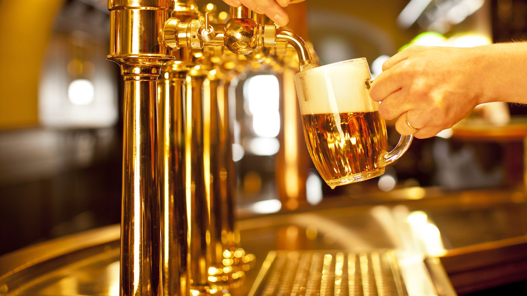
depth of the glass beer mug
Tell me briefly.
The estimated depth of the glass beer mug from the camera is 791 millimeters.
depth of the point at (x=149, y=239)
Tell me briefly.
The estimated depth of the point at (x=149, y=239) from the camera is 762 millimeters.
depth of the tap column at (x=139, y=124)
Tell me briefly.
The estimated depth of the tap column at (x=139, y=124) from the camera is 758 millimeters.
